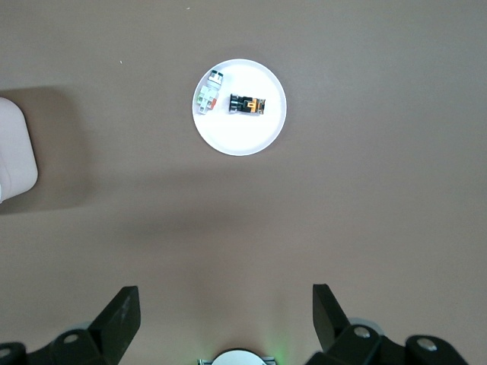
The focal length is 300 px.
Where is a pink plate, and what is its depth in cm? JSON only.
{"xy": [240, 137], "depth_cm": 60.2}
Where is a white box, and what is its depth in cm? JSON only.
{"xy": [15, 152], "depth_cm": 55.3}
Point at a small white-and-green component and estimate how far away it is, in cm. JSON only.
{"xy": [207, 94], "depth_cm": 55.4}
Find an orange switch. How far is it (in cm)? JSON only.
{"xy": [249, 105], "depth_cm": 56.6}
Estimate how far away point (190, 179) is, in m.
0.625
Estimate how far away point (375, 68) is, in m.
0.570
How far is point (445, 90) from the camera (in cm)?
57.4
